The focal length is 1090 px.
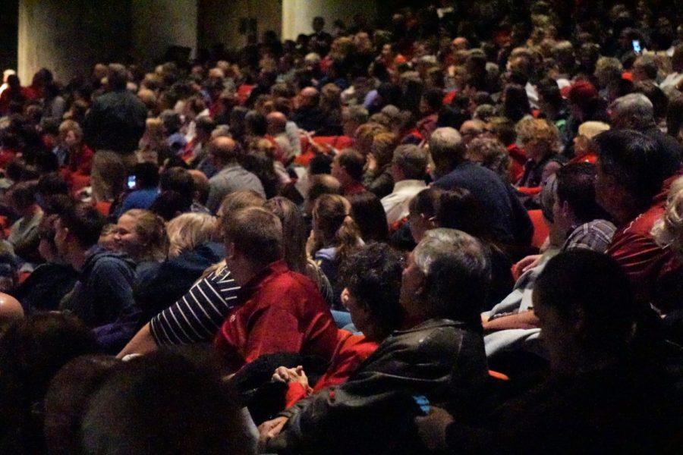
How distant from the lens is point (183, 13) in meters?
19.2

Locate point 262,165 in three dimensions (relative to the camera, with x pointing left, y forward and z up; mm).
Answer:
(535, 7391, 417)

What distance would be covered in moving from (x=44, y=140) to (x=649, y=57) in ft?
19.4

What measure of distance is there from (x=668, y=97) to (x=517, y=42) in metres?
6.30

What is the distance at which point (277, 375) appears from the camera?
323cm

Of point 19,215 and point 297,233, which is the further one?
point 19,215

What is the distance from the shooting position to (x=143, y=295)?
4.41 meters

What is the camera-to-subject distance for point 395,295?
3.30 meters

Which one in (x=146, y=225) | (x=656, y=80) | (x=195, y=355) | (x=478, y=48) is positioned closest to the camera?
(x=195, y=355)

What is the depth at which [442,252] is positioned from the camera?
9.82 feet

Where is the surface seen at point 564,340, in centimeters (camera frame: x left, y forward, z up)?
(-53, 260, -27)

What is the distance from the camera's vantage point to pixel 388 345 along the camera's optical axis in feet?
9.51

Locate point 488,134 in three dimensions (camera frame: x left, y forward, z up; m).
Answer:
(-0.91, 6.78, 0.58)

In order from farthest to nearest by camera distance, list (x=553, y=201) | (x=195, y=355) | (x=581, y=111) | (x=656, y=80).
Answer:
(x=656, y=80), (x=581, y=111), (x=553, y=201), (x=195, y=355)

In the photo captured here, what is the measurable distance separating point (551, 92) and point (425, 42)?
647cm

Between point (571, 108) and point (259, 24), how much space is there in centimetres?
1369

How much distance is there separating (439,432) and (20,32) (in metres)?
16.6

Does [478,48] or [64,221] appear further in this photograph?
[478,48]

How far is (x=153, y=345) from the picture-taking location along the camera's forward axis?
13.2ft

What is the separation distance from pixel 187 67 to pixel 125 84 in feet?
26.4

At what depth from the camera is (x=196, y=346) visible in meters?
1.62

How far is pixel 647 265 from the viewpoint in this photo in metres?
3.20

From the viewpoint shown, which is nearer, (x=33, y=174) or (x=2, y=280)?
(x=2, y=280)
